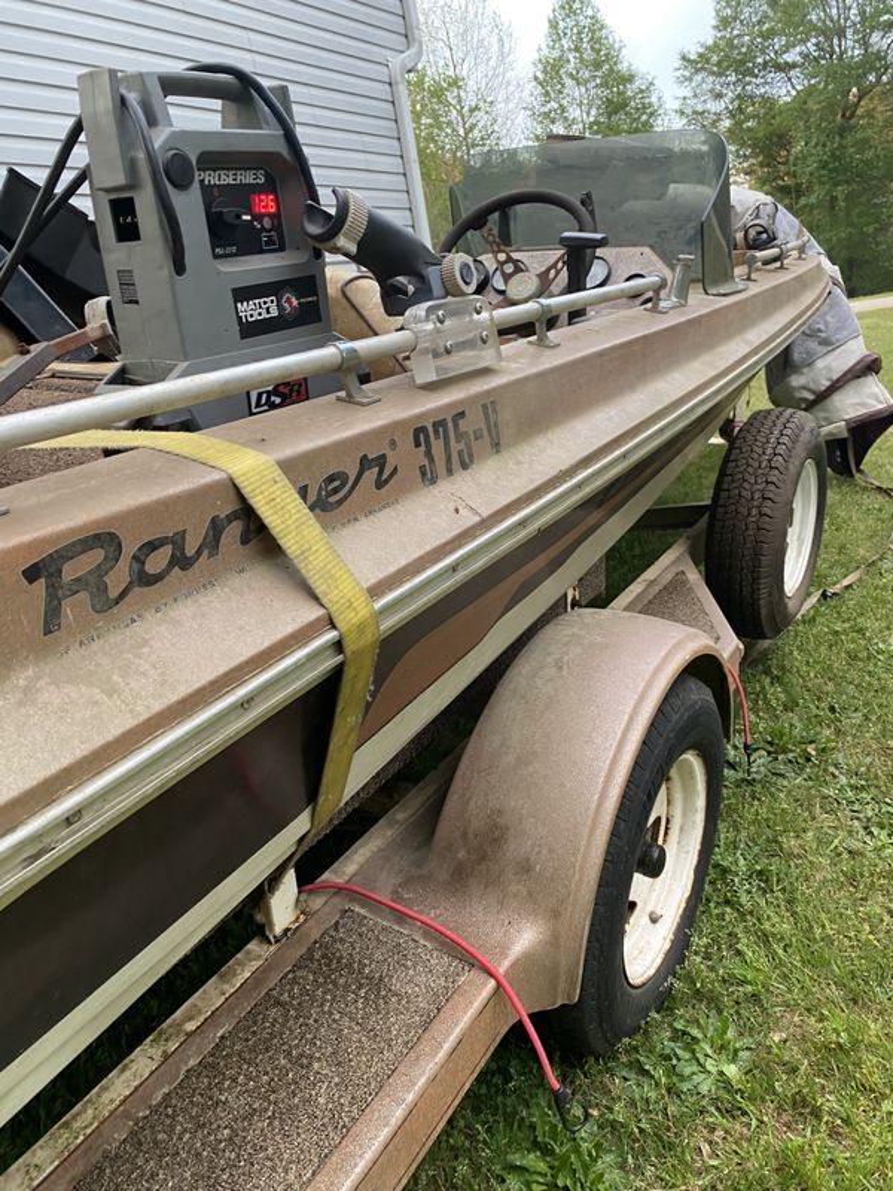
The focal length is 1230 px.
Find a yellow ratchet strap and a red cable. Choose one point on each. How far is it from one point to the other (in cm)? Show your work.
Yellow ratchet strap: at (304, 559), depth: about 144.1 cm
Red cable: at (462, 947), depth: about 169.8 cm
Difference in the image plane: about 56.2 cm
Depth difference = 169.8 - 144.1 = 25.7 cm
Distance = sqrt(difference in the image plane^2 + depth difference^2) = sqrt(56.2^2 + 25.7^2) = 61.8 cm
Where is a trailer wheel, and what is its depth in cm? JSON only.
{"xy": [651, 874], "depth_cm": 200.1}
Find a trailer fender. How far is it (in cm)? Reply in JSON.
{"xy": [552, 788], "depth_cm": 179.5}
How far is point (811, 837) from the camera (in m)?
2.502
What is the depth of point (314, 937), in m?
1.726
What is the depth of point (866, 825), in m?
2.539
